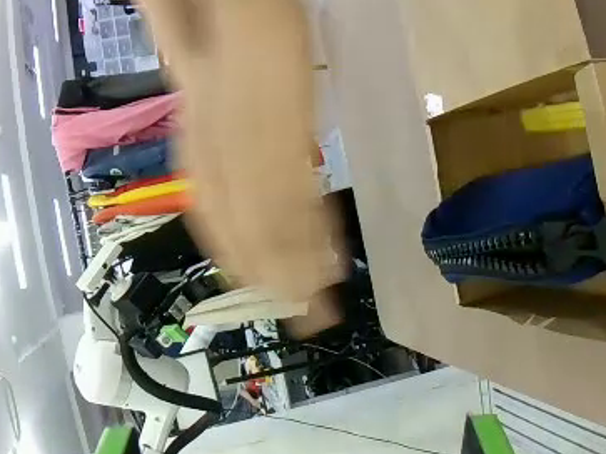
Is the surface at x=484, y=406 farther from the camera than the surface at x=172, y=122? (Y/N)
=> N
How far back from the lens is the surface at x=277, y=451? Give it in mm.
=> 1790 millimetres
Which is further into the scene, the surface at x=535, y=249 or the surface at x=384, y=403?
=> the surface at x=384, y=403
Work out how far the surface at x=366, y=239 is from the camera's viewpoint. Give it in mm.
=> 1025 millimetres
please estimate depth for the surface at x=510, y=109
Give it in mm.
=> 553 millimetres
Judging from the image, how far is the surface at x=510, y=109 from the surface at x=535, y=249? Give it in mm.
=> 226 millimetres
